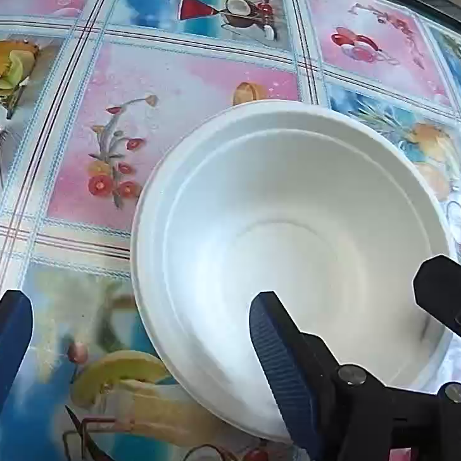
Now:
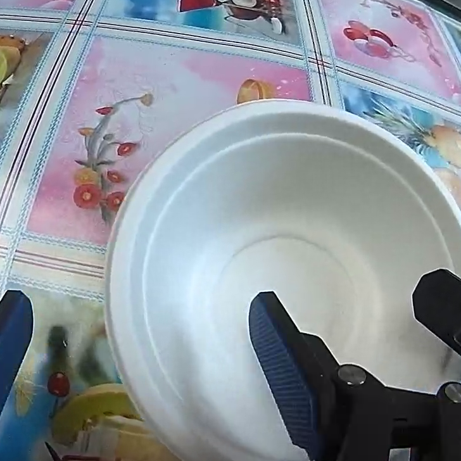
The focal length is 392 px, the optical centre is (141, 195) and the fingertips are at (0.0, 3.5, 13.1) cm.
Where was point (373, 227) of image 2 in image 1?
[361, 216]
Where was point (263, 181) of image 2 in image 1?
[262, 173]
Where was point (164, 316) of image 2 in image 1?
[177, 291]
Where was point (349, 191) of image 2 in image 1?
[337, 182]
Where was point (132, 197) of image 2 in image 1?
[149, 188]
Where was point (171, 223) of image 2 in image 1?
[182, 210]
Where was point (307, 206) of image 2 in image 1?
[301, 195]
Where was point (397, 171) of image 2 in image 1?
[383, 166]
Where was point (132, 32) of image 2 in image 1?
[137, 39]
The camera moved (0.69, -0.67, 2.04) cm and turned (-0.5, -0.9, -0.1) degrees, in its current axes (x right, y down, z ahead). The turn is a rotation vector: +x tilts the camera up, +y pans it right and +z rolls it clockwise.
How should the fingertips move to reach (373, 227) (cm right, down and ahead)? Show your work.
Same point in image 1: (361, 216)
Lens distortion: too large to triangulate
Estimated depth: about 14.0 cm
Right of the camera: about 9.5 cm
Down from the camera: about 1.3 cm
Offset = (right, down, depth) - fingertips = (9.5, 1.3, 14.0) - (0.0, 3.5, 13.1) = (9.5, -2.2, 0.9) cm
Between the fingers? no
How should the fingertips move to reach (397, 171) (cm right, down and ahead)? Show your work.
Same point in image 1: (383, 166)
Lens distortion: too large to triangulate
Estimated depth: about 12.8 cm
Right of the camera: about 10.0 cm
Down from the camera: about -0.9 cm
Offset = (right, down, depth) - fingertips = (10.0, -0.9, 12.8) - (0.0, 3.5, 13.1) = (10.0, -4.4, -0.3) cm
Between the fingers? no
